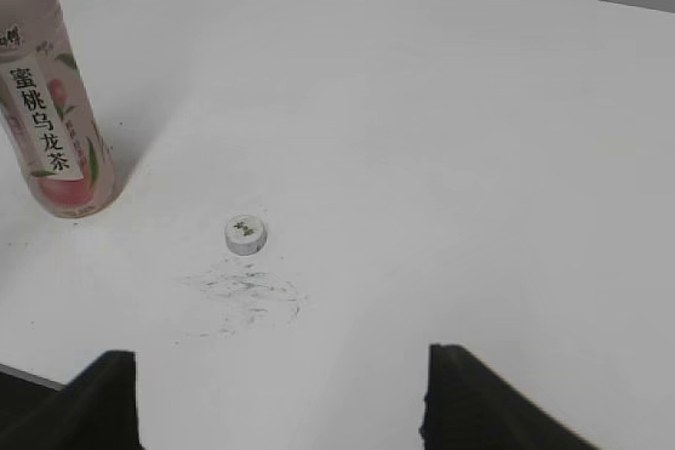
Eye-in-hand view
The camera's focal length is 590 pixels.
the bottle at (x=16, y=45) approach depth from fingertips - 27.6cm
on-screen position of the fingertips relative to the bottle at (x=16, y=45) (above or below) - below
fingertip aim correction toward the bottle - 15.1cm left, 4.7cm up
